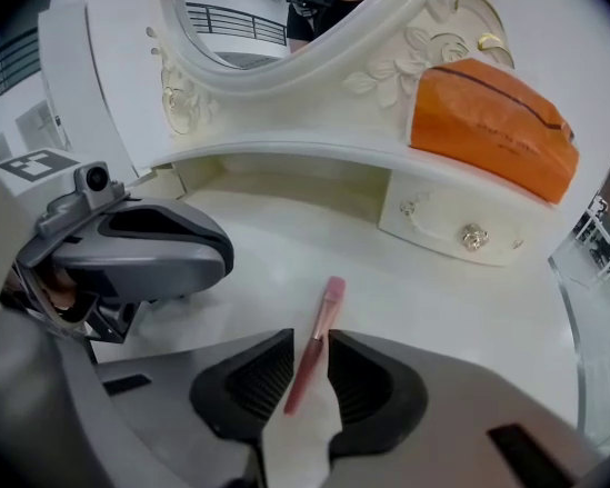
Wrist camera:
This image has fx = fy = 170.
Can you tell me which is farther away, the point at column 323, row 330 or the point at column 331, row 191? -> Of the point at column 323, row 330 and the point at column 331, row 191, the camera is farther from the point at column 331, row 191.
At what distance from the camera does the point at column 347, row 127 appear? No need to be exact. -> From the lens, the point at column 347, row 127 is about 21 cm away.
what's the real distance the point at column 331, row 191 to the slim pink makeup stick @ column 321, row 324
No need to be exact. -> The distance separating the point at column 331, row 191 and the slim pink makeup stick @ column 321, row 324 is roughly 19 cm.
What distance is the slim pink makeup stick @ column 321, row 324 from the camera at? No need to be exact. -> From the lens, the slim pink makeup stick @ column 321, row 324 is about 13 cm away.
In this picture, how far from the camera is the point at column 435, row 306? No need to be exact. -> The picture puts the point at column 435, row 306 at a depth of 12 cm.
In this picture, how far from the camera is the point at column 440, row 257? No need to be exact. -> The depth at the point at column 440, row 257 is 14 cm.
how far away is the point at column 279, row 142 from the camera in this shot
No need to be exact. -> Seen from the camera, the point at column 279, row 142 lies at a depth of 15 cm.
